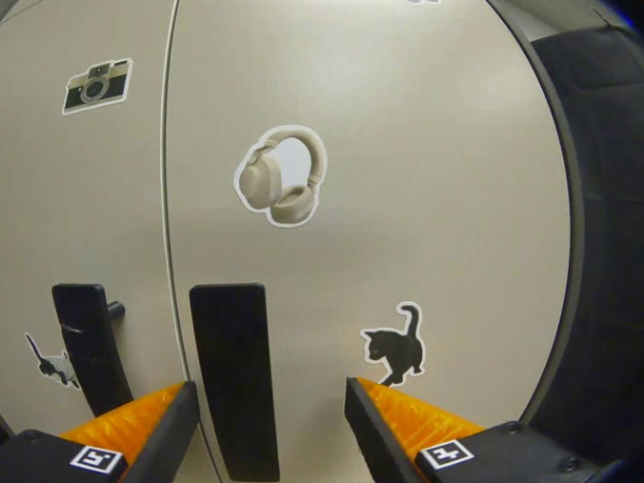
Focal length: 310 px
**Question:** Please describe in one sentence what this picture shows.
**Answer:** The picture shows a wide-angle view of pale cabinet doors with black handles and several stickers, with the black and orange fingers of a gripper at the bottom.

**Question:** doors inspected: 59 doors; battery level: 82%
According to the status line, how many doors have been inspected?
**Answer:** According to the status line, 59 doors have been inspected.

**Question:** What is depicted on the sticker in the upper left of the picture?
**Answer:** The sticker in the upper left depicts a camera.

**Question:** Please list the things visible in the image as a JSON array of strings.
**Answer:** ["pale cabinet doors", "black door handles", "camera sticker", "headphones sticker", "black cat sticker", "gripper fingers with orange pads", "square fiducial markers"]

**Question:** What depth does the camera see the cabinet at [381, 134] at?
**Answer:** Approximately 15.2cm.

